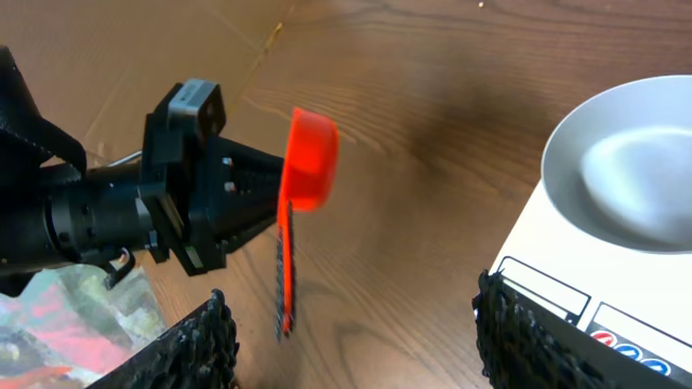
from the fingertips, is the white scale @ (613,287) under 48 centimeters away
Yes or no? Yes
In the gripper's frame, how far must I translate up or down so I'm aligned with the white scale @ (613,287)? Down: 9.4 centimeters
